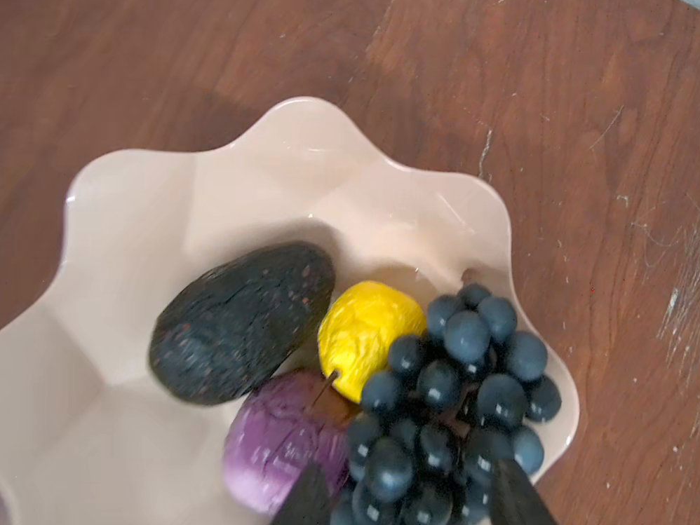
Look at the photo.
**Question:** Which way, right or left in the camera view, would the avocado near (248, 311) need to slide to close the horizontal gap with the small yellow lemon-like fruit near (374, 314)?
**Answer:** right

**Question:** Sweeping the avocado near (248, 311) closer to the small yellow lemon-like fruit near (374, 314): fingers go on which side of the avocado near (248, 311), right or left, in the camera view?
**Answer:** left

